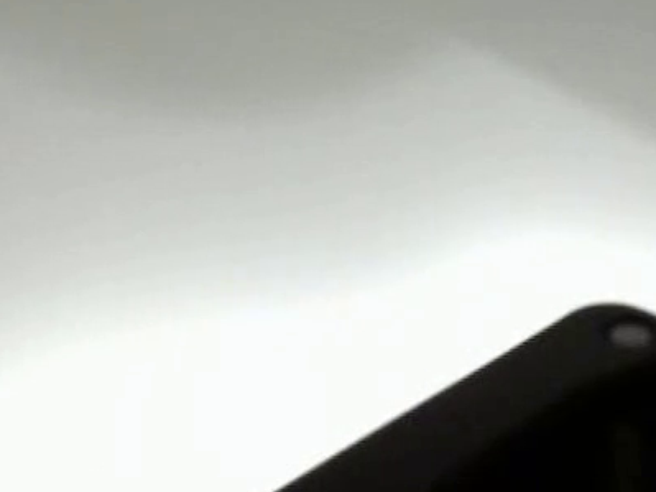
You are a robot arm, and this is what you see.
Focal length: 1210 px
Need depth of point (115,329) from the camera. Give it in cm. Point (115,329) sits about 50.4 cm away.
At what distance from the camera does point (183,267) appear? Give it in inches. Roughly 18.1 in from the viewpoint.
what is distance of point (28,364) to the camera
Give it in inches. 21.5 in, roughly.
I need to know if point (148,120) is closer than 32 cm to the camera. No
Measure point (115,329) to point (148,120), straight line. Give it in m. Approximately 0.123 m.
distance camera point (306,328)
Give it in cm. It's 46.3 cm away.
